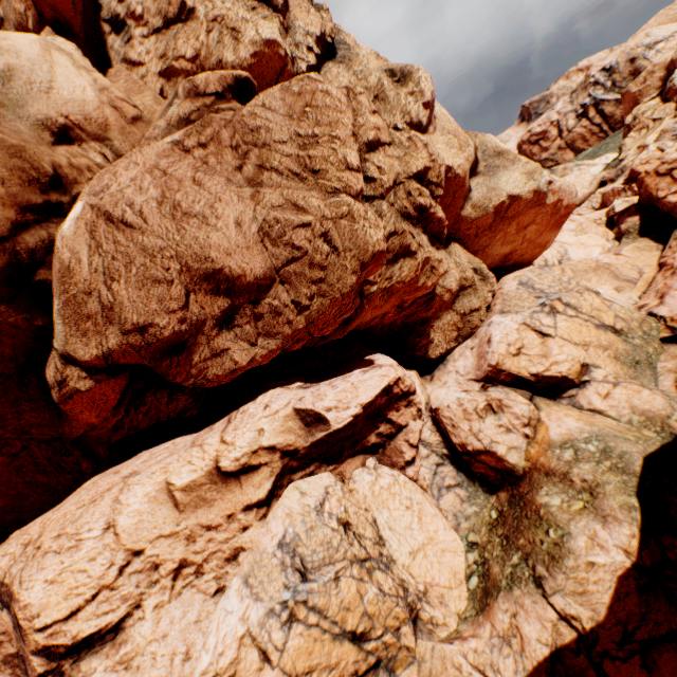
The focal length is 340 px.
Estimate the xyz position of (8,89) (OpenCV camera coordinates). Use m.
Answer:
(-9.53, -7.20, 9.79)

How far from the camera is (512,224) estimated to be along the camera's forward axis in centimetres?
1678

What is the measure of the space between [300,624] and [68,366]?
9.81 m

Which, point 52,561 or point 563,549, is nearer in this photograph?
point 52,561

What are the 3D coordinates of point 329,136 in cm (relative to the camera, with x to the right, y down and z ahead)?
(-28, -619, 1041)

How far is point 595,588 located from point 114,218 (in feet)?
54.5

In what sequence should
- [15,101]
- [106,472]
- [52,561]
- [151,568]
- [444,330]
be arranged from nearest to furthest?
[52,561] → [151,568] → [15,101] → [106,472] → [444,330]

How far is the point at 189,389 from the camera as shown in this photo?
38.8 feet

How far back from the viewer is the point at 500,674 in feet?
31.7

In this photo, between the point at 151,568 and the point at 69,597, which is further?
the point at 151,568

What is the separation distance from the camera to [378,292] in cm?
1297

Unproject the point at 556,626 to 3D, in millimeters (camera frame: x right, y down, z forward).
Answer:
(6262, 8263, 9703)

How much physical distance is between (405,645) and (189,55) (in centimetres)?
2229

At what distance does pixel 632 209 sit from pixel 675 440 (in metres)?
19.0

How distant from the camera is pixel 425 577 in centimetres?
1207

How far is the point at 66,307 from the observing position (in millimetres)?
9141

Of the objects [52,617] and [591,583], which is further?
[591,583]

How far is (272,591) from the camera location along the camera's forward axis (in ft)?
30.3

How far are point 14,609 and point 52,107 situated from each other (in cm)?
1372

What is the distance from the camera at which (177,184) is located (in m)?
9.59

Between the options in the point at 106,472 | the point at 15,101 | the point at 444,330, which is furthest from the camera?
the point at 444,330

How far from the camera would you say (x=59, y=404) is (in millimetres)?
10594

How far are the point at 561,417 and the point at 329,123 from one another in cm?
1316
